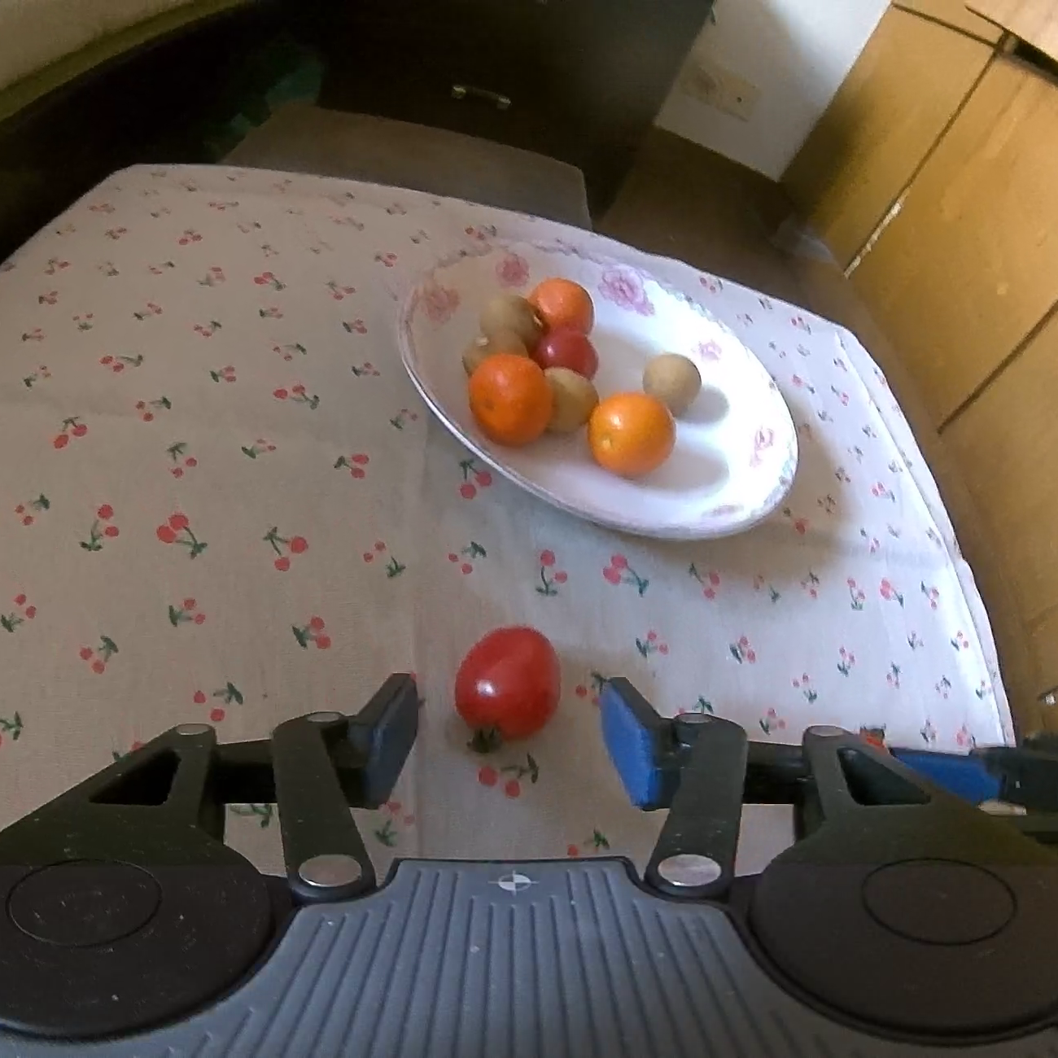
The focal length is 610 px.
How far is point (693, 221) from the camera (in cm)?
110.2
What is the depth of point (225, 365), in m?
0.23
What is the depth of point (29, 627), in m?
0.15
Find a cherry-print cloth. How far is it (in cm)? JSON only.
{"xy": [164, 483], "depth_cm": 19.0}
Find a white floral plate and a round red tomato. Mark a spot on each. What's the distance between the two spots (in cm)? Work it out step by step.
White floral plate: pixel (729, 468), depth ≈ 26.4 cm
Round red tomato: pixel (508, 677), depth ≈ 16.6 cm
Offset across the image ≈ 12.4 cm
Depth offset = 26.4 - 16.6 = 9.8 cm
Straight-line distance = √(offset across the image² + depth offset²) = √(12.4² + 9.8²) = 15.8 cm
